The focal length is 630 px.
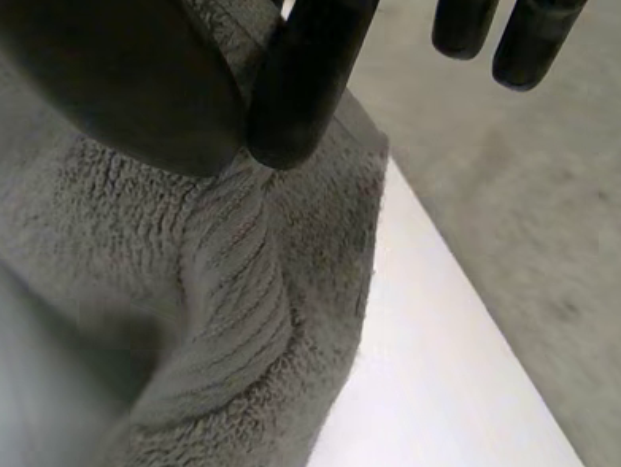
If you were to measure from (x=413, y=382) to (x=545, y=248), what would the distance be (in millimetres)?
224

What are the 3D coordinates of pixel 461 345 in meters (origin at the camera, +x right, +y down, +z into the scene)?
(0.150, 0.111, 0.635)

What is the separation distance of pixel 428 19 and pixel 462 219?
248 mm

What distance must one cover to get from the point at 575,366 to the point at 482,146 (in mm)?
254

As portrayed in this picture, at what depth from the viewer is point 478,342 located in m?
0.658

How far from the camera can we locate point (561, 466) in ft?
2.029

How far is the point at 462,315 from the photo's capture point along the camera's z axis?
668 millimetres

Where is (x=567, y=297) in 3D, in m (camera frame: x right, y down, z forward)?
(0.265, 0.066, 0.660)

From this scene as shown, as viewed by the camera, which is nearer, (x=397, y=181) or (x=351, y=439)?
(x=351, y=439)

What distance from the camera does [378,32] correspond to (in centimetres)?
80.5

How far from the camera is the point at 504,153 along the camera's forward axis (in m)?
0.704

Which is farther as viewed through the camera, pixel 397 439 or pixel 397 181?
pixel 397 181

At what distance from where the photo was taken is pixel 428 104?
0.761 meters

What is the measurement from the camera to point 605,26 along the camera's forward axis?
2.107ft

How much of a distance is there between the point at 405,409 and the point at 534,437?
0.538ft

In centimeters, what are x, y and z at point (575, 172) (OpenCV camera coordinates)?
(27.3, -6.3, 65.8)

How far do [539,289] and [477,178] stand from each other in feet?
0.459

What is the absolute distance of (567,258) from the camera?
2.167ft

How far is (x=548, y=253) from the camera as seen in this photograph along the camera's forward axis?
67.2 cm

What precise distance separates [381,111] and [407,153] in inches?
2.63
